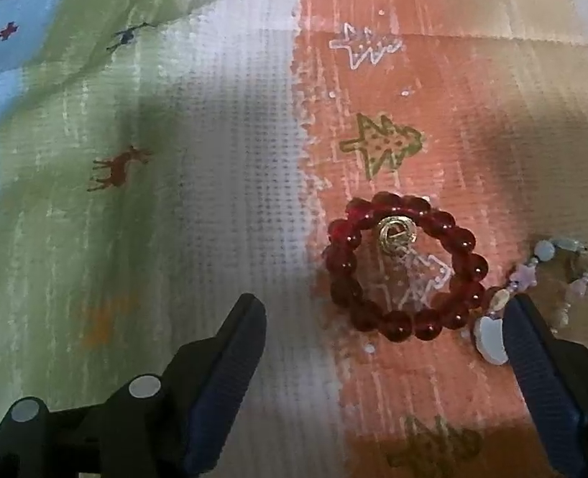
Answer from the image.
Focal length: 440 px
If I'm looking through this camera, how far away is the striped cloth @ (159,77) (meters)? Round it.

Roughly 0.23 metres.

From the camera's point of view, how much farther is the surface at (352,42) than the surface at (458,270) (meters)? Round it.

Roughly 0.05 metres.

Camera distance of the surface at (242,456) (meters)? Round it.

Roughly 0.17 metres.

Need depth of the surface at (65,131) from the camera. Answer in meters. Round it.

Roughly 0.22 metres.

